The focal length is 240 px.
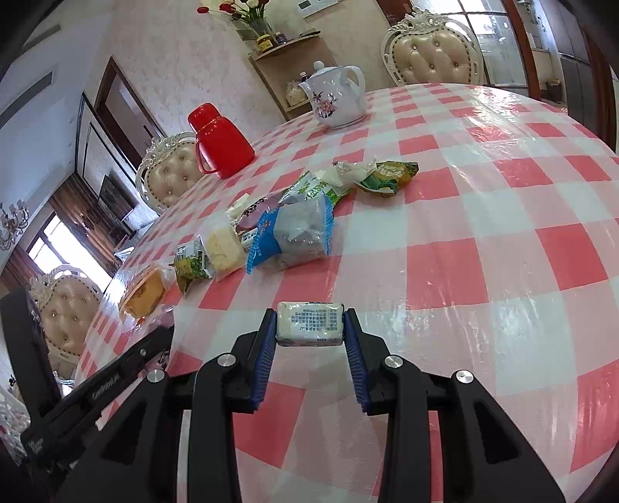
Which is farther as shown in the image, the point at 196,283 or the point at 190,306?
the point at 196,283

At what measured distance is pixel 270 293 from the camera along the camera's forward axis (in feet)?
0.697

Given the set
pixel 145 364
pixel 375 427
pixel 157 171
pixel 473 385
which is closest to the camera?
pixel 473 385

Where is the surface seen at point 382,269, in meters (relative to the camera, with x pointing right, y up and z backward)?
(0.053, -0.009, -0.173)

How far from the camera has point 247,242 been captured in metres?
0.273

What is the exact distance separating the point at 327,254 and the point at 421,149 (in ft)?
0.673

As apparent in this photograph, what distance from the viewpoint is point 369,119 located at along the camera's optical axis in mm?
453

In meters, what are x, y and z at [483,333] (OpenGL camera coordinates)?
(0.098, -0.043, -0.103)

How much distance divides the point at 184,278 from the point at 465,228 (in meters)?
0.308

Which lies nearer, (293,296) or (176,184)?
(293,296)

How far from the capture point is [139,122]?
6.723 ft

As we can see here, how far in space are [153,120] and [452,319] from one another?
217.4 centimetres

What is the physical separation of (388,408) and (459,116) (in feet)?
1.432

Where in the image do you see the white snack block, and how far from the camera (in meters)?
(310,323), 0.119 meters

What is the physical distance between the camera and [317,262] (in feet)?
0.699

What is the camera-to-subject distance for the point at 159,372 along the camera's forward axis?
0.066m

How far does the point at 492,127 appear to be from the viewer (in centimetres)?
23.3

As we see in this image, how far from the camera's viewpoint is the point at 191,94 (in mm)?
1126
